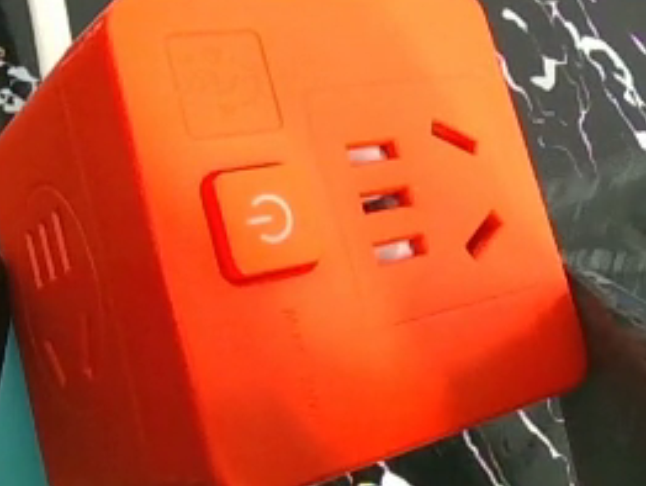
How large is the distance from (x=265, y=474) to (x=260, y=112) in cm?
4.0

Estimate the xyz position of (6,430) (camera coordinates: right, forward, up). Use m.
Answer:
(-0.051, 0.156, -0.030)

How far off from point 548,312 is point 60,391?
67 millimetres

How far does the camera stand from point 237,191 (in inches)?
4.20

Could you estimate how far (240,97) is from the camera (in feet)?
0.36

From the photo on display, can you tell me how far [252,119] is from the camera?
11.1cm

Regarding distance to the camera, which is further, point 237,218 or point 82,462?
point 82,462

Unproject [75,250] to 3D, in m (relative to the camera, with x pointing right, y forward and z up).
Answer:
(-0.031, 0.121, -0.001)

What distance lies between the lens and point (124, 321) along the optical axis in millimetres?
112

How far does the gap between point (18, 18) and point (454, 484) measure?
0.15 m

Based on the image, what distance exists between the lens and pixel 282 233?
0.11 metres

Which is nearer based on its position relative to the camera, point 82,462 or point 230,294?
point 230,294

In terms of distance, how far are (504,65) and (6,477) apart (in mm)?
198

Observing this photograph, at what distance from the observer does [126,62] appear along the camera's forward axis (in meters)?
0.10

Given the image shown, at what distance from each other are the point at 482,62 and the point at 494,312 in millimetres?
35

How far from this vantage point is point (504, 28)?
300 mm

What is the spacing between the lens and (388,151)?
0.12m

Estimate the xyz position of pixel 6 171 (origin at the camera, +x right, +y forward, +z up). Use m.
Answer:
(-0.045, 0.136, 0.010)

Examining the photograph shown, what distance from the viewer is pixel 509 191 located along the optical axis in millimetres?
132

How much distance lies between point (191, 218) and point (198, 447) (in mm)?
24
